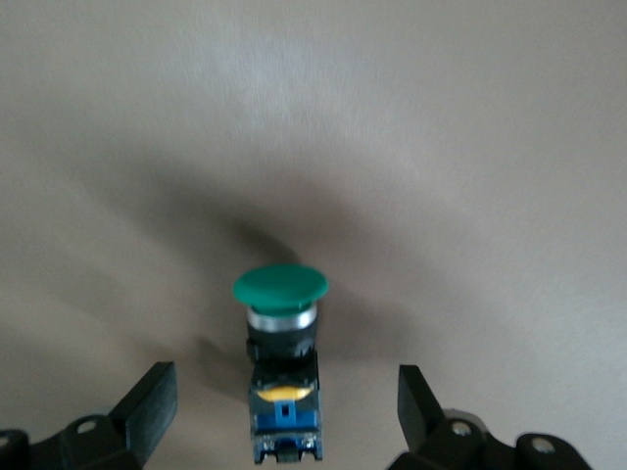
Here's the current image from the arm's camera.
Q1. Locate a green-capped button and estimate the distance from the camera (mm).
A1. (282, 288), 152 mm

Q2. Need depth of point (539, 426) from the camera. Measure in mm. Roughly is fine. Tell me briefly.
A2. 197 mm.

